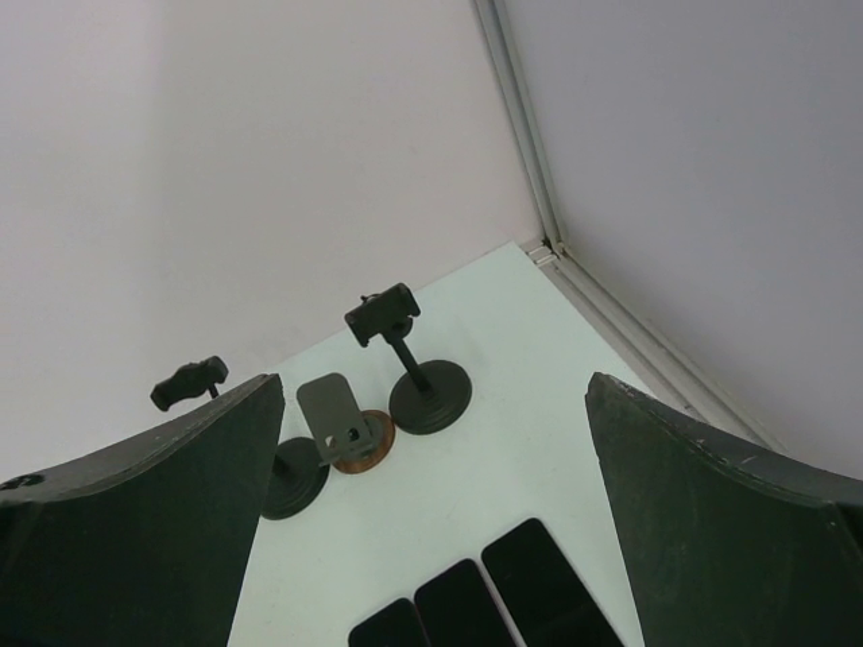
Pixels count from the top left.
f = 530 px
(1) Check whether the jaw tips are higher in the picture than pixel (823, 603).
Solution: yes
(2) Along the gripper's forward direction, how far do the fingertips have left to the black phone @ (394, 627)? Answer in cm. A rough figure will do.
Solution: 1
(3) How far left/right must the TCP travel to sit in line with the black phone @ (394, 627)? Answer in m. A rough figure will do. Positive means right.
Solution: -0.04
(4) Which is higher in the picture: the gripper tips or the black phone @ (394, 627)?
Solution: the gripper tips
